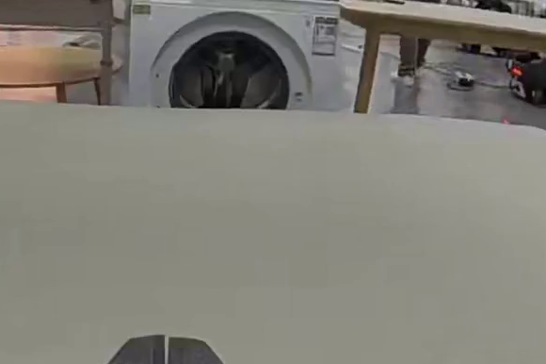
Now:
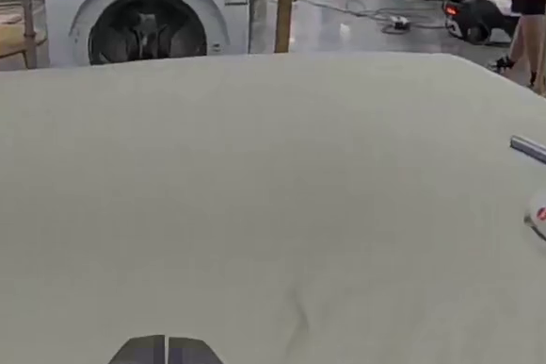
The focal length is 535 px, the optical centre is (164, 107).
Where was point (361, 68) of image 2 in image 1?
[464, 139]
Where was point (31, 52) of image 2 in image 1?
[105, 80]
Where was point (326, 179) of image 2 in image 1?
[443, 262]
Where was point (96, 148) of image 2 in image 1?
[206, 207]
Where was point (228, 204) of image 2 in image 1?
[353, 284]
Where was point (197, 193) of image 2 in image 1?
[319, 270]
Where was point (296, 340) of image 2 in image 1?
out of view
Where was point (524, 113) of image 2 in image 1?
out of view
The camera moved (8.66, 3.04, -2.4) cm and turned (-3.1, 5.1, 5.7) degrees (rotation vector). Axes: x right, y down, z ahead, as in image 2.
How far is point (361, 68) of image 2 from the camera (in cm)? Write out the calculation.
Match in image 1: (464, 139)
Lens distortion: too large to triangulate
Depth ≈ 96.3 cm
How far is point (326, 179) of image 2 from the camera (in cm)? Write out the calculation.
Match in image 1: (443, 262)
Lens distortion: too large to triangulate
Depth ≈ 55.4 cm
